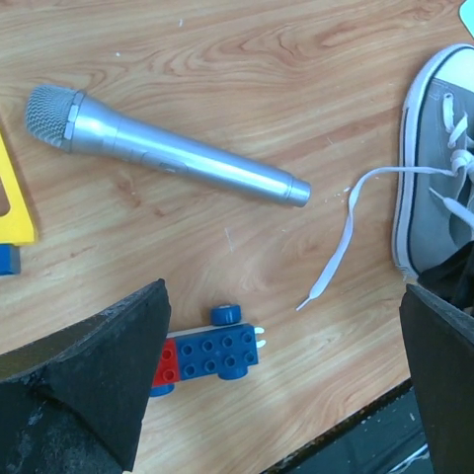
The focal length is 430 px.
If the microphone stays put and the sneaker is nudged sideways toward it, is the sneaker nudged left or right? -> left
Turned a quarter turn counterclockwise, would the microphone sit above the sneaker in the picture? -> no
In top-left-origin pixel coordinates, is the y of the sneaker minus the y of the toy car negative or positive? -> negative
